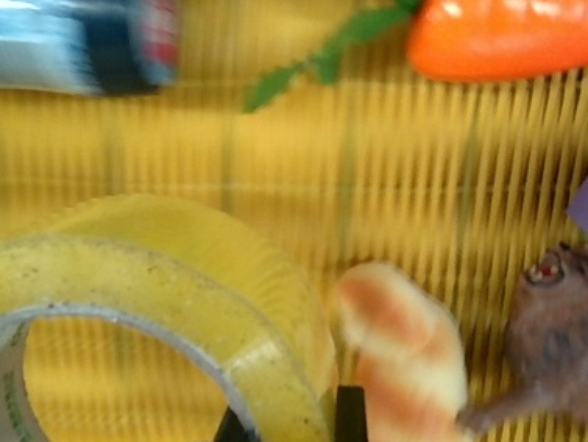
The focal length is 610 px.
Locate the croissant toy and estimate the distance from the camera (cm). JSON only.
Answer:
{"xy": [409, 366], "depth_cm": 21.3}

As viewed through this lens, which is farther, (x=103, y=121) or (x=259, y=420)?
(x=103, y=121)

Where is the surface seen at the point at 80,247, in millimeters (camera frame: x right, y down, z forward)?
(-40, 5, 117)

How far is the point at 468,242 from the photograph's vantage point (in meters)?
0.224

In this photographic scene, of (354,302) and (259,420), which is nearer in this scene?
(259,420)

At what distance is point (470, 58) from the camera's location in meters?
0.171

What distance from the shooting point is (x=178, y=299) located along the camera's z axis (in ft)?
0.386

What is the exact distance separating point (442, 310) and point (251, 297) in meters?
0.120

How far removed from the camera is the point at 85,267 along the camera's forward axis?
0.117 m

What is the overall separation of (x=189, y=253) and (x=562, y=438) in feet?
0.644

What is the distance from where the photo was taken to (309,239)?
22.9cm

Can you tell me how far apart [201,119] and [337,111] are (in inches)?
1.92

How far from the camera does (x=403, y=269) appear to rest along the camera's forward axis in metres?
0.229

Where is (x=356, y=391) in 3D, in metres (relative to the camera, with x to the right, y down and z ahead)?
(0.016, 0.044, 0.156)

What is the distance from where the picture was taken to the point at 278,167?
8.74 inches

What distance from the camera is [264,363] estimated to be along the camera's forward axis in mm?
120

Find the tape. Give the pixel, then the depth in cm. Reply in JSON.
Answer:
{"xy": [75, 406], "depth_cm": 26.5}

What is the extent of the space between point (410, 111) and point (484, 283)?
0.073 meters

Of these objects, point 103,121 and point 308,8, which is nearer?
point 308,8
